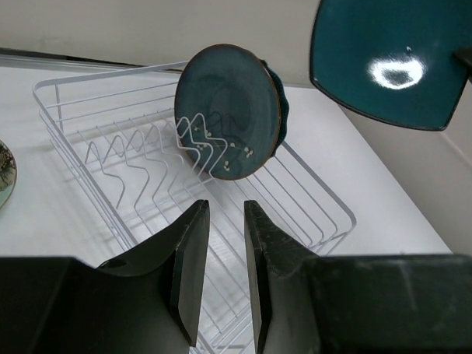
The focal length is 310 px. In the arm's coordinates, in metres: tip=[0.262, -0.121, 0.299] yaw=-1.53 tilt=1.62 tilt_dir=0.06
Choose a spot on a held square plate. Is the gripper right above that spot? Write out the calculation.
Held square plate: pixel (394, 50)
Going straight down, the gripper lands at: (133, 341)
Error right in the image ~ 0.168 m
Error up in the image ~ 0.212 m
Image right, in the arm's axes = (cos(yaw), sin(yaw)) = (cos(-1.53), sin(-1.53)) = (0.041, -0.999)
Image up, in the arm's axes = (-sin(yaw), cos(yaw)) = (0.999, 0.041)
Move = error right * image right + error up * image up = 0.168 * (0.041, -0.999) + 0.212 * (0.999, 0.041) = (0.219, -0.159) m
Goal = tip + move = (0.262, -0.121) + (0.219, -0.159) = (0.481, -0.280) m
Length of the move = sqrt(0.219**2 + (-0.159)**2) = 0.271 m
Lined up (within 0.02 m)? 0.271 >= 0.02, so no
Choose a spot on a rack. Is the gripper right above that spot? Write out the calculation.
Rack: pixel (103, 136)
Going straight down, the gripper lands at: (133, 341)
Error right in the image ~ -0.114 m
Error up in the image ~ 0.300 m
Image right, in the arm's axes = (cos(yaw), sin(yaw)) = (cos(-1.53), sin(-1.53)) = (0.041, -0.999)
Image up, in the arm's axes = (-sin(yaw), cos(yaw)) = (0.999, 0.041)
Move = error right * image right + error up * image up = -0.114 * (0.041, -0.999) + 0.300 * (0.999, 0.041) = (0.295, 0.126) m
Goal = tip + move = (0.262, -0.121) + (0.295, 0.126) = (0.557, 0.005) m
Length of the move = sqrt(0.295**2 + 0.126**2) = 0.321 m
Lined up (within 0.02 m)? 0.321 >= 0.02, so no
